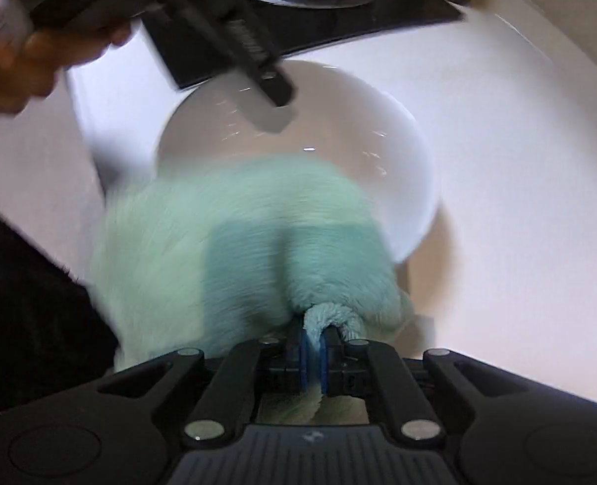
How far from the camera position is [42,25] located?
10.5 centimetres

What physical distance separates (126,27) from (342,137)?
0.493ft

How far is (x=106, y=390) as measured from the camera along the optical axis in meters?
0.067

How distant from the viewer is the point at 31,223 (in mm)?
1068

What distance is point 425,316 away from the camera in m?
0.238

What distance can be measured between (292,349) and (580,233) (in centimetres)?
32.4

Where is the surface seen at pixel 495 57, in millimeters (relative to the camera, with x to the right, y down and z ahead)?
(247, -233, 374)

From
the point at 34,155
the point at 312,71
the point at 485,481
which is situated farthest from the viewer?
the point at 34,155

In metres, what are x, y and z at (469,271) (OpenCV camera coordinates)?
(0.128, 0.022, 0.254)

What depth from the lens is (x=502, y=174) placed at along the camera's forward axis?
295 millimetres

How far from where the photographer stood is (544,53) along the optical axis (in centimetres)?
39.5

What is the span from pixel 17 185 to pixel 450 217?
1.515 meters

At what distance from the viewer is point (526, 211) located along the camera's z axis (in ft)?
0.923

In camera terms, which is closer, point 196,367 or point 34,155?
point 196,367

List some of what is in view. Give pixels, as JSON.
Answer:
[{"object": "white bowl", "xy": [373, 153]}, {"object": "green cloth", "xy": [244, 252]}]

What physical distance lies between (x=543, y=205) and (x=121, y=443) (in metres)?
0.355

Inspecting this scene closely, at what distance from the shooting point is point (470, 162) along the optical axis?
0.298 meters
